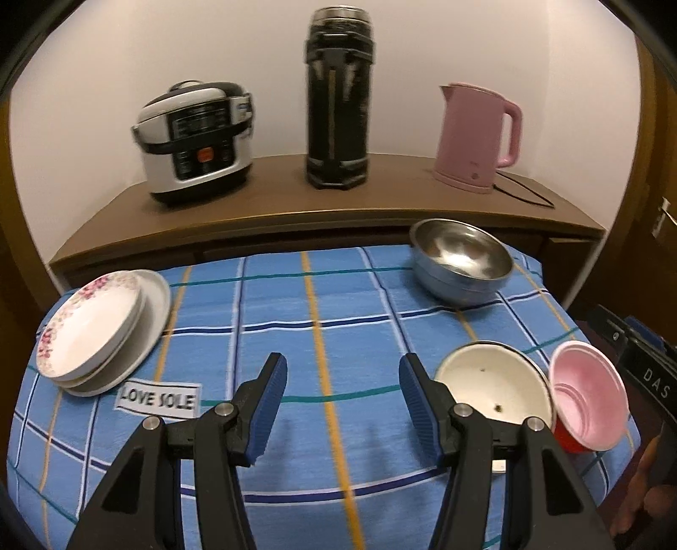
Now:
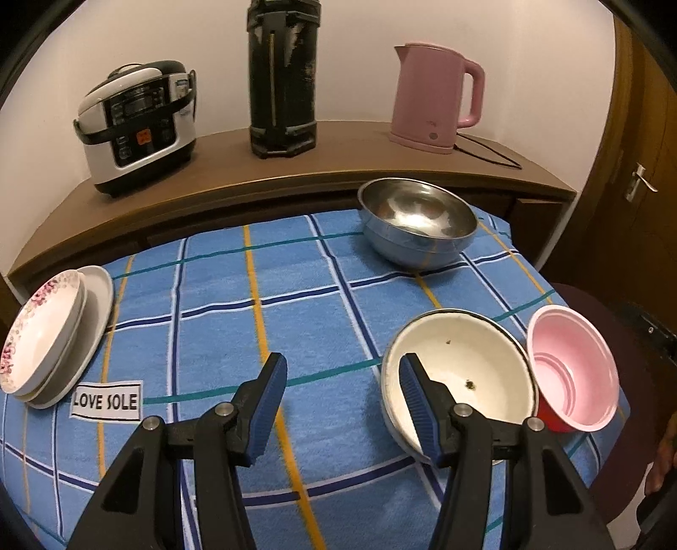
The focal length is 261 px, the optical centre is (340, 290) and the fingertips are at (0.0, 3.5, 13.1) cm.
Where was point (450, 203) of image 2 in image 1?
[490, 245]
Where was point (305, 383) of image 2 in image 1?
[359, 398]
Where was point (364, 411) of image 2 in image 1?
[408, 425]
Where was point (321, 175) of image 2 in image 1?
[374, 211]
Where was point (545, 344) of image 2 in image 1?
[567, 377]
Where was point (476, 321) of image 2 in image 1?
[507, 352]
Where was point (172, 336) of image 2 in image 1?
[233, 347]
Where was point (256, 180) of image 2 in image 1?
[314, 210]
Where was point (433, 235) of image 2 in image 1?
[474, 275]
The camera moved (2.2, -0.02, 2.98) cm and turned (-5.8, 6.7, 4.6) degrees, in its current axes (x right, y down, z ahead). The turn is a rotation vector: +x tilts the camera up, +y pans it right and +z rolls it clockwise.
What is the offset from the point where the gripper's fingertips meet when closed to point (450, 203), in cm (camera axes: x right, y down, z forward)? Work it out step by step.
Match in image 1: (490, 245)
Lens distortion: too large to triangulate
Depth ≈ 27.0 cm
Right of the camera ≈ 12.7 cm
Down from the camera ≈ -10.1 cm
Offset = (right, down, depth) - fingertips = (12.7, -10.1, 27.0) - (0.0, 3.5, 13.1) = (12.7, -13.6, 13.9) cm
Between the fingers? no
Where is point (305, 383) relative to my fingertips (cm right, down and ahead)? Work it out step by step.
Match in image 1: (359, 398)
Lens distortion: too large to triangulate
Depth ≈ 17.4 cm
Right of the camera ≈ -2.5 cm
Down from the camera ≈ 6.5 cm
Offset = (right, down, depth) - fingertips = (-2.5, 6.5, 17.4) - (0.0, 3.5, 13.1) = (-2.5, 3.0, 4.3) cm
Between the fingers? no
